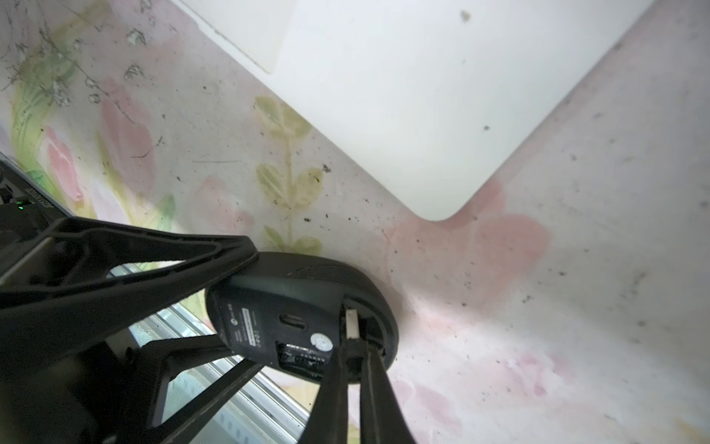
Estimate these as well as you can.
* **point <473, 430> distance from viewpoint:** 5 inches
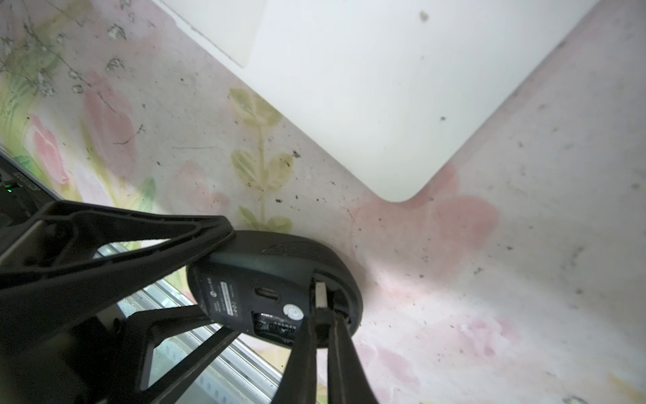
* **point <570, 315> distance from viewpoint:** 3 inches
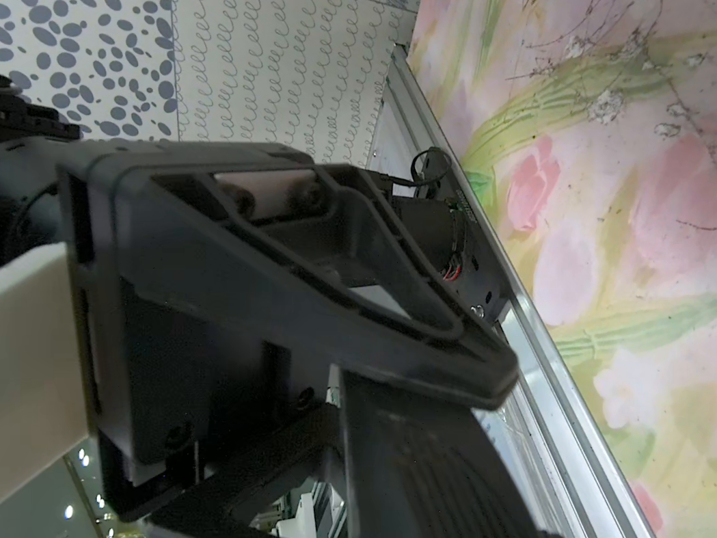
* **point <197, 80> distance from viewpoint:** 25 inches
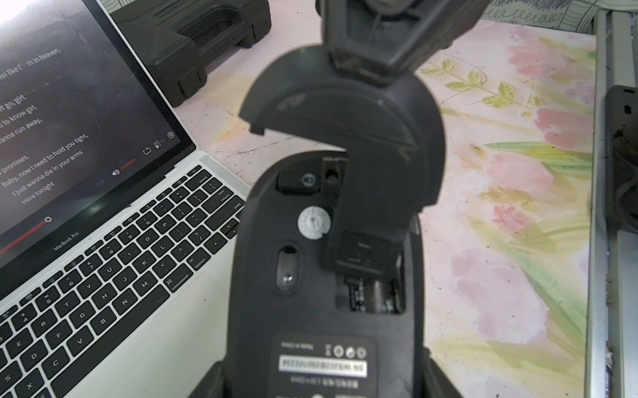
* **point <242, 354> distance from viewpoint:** 3 inches
